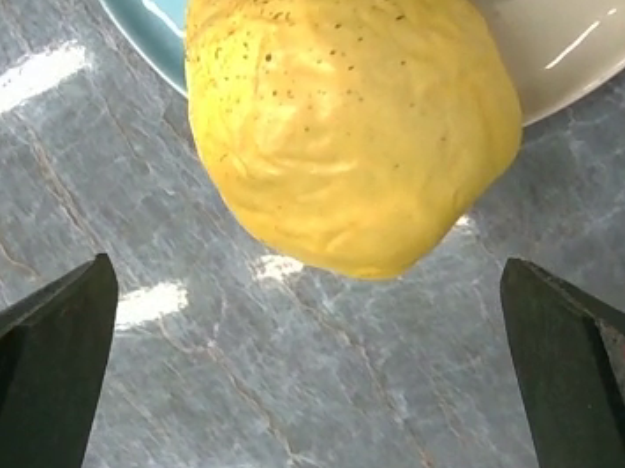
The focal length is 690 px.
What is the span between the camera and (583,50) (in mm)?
175

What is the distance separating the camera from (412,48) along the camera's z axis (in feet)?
0.44

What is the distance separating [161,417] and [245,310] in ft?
0.22

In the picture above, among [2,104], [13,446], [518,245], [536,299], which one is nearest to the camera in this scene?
[13,446]

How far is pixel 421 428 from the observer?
9.43 inches

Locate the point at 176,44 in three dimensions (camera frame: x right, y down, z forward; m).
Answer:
(-0.044, -0.061, 0.218)

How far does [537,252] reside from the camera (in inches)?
8.14

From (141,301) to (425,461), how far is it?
120 millimetres

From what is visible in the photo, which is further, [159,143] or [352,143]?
[159,143]

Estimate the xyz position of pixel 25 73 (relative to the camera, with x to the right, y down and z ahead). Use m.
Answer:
(-0.109, -0.061, 0.258)

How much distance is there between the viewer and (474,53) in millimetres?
141

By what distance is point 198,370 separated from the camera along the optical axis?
0.27 metres

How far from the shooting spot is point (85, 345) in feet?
0.43

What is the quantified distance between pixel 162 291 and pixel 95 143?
0.200ft

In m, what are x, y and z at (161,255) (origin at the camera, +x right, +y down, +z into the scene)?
(-0.057, 0.008, 0.259)

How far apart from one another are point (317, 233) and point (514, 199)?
0.277 feet

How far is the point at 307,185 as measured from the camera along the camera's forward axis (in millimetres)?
138

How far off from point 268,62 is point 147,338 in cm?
16.8

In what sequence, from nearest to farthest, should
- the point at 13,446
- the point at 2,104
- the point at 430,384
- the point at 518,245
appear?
the point at 13,446, the point at 518,245, the point at 430,384, the point at 2,104

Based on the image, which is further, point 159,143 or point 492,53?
point 159,143

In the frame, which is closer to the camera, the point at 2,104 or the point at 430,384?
the point at 430,384

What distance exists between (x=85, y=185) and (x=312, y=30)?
15.8 cm

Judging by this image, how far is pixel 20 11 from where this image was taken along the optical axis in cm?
25.1
